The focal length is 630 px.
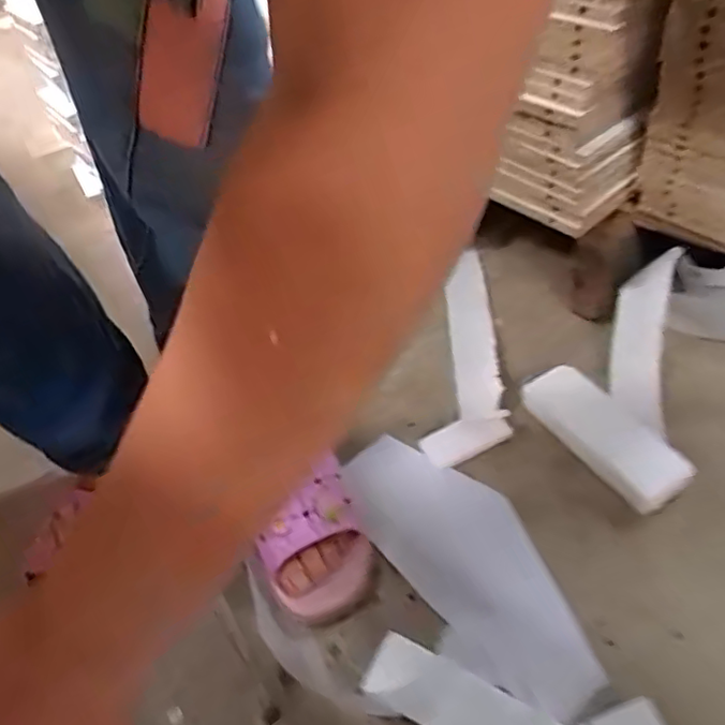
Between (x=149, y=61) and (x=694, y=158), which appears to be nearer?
(x=149, y=61)

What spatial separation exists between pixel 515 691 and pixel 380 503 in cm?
20.3

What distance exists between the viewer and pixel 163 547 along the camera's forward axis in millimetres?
193

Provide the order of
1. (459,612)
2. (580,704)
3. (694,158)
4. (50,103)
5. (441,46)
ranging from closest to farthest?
(441,46) < (580,704) < (459,612) < (694,158) < (50,103)

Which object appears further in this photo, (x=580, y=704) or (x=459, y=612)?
(x=459, y=612)

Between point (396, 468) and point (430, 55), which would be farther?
point (396, 468)

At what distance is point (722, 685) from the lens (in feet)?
1.60

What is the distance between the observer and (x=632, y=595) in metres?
0.54

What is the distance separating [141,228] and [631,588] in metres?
0.49

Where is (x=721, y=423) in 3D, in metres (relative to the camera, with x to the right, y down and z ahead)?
(0.380, 0.064, 0.665)

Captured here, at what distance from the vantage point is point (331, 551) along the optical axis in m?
0.56

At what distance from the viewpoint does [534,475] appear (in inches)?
24.21

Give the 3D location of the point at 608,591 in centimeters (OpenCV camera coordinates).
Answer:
(21.1, 19.7, 53.9)

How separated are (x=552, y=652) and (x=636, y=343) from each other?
0.33 meters

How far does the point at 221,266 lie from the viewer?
0.554 feet

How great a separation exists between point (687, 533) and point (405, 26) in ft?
1.84

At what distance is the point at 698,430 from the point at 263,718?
0.51 meters

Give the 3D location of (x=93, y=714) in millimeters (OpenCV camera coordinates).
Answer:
(-87, 115, 204)

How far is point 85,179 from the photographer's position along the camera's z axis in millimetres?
1052

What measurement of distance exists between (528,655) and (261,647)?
22.3 cm

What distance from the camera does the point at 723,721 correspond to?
0.47m

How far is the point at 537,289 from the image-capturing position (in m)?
0.79

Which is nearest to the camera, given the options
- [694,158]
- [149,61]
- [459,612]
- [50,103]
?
[149,61]
